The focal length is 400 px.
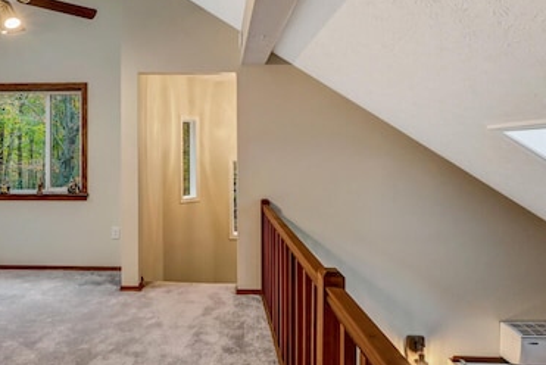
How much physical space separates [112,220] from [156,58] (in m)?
1.82

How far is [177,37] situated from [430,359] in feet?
11.5

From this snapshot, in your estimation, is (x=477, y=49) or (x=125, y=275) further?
(x=125, y=275)

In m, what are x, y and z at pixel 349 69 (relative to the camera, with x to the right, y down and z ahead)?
(0.47, -0.75, 2.71)

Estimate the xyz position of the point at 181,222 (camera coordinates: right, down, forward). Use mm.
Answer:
(-1198, 508, 5036)

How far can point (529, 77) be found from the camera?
166 cm

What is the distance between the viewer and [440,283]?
3763mm

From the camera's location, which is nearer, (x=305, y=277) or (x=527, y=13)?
(x=527, y=13)

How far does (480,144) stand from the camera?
2644 millimetres

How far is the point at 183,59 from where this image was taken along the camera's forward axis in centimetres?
341

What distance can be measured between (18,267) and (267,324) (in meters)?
2.85

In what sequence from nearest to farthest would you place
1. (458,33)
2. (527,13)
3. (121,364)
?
(527,13) → (458,33) → (121,364)

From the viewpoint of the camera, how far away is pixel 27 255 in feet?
13.1

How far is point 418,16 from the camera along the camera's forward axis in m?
1.68

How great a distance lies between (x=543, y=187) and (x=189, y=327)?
2.43m

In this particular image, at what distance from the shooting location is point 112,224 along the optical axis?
4.12 m

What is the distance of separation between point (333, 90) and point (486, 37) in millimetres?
2012

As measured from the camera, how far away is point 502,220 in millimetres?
3795

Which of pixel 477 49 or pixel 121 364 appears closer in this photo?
pixel 477 49

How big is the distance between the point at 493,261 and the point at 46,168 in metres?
4.39

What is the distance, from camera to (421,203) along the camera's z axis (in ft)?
12.1

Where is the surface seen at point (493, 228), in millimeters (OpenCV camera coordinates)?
(1796, 369, 3795)

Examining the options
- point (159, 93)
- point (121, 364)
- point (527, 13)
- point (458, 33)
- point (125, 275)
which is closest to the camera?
point (527, 13)
